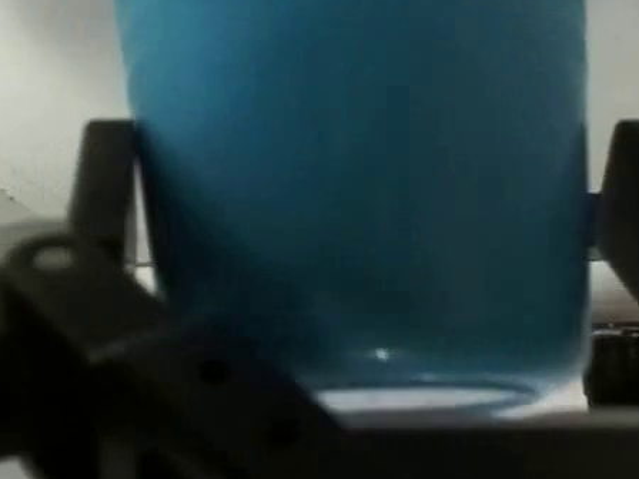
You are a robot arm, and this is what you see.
Q1. How far back from the lens is the point at x=434, y=367, in cm? Leave out the unit.
A1. 13.2

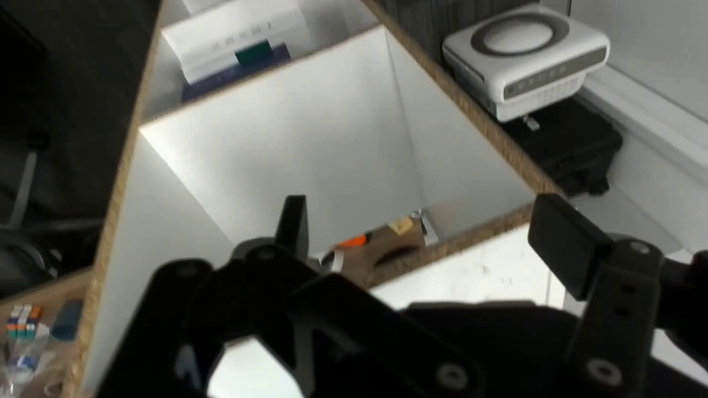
Q2. How far back from the lens is the point at x=560, y=256, in cm? Leave out the unit.
A2. 13.6

